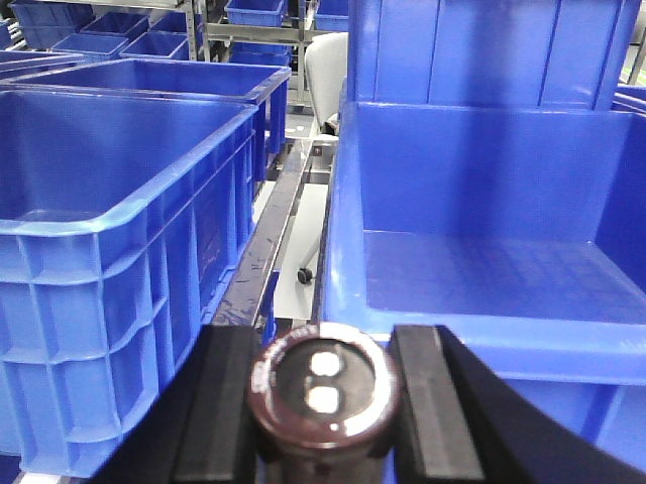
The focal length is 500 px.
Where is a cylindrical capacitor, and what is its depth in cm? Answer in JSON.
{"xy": [324, 385], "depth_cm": 9.0}
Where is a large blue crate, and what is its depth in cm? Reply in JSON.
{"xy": [122, 216], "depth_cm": 25.3}
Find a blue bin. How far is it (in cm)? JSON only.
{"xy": [113, 78], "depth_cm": 92.2}
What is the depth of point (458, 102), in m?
0.59
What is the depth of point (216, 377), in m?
0.09
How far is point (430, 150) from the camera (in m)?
0.60
